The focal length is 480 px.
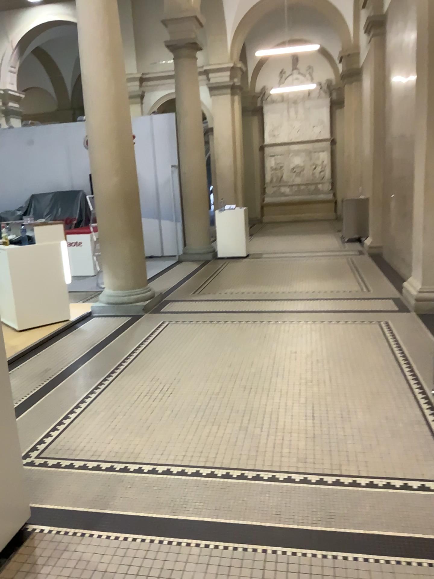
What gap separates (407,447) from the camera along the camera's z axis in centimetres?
265

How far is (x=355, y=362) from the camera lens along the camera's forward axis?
395 centimetres

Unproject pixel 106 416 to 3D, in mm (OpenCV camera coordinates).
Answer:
(-740, 896, 3246)

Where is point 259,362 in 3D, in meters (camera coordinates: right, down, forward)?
(0.37, 0.67, 4.08)

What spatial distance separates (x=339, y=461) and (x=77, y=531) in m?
1.35

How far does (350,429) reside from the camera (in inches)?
114

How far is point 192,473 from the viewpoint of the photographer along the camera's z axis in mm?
2541

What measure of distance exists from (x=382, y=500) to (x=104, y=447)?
1.55m

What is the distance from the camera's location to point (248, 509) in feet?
7.33

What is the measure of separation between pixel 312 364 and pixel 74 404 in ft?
6.18

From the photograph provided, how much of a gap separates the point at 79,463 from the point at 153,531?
0.74 meters

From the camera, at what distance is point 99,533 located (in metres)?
2.13

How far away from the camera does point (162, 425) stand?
3.08 metres

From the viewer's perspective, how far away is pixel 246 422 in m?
3.05

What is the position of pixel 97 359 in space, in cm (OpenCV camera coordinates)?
(-107, 69, 434)

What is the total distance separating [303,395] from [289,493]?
112 cm

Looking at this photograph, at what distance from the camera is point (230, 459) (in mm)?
2648
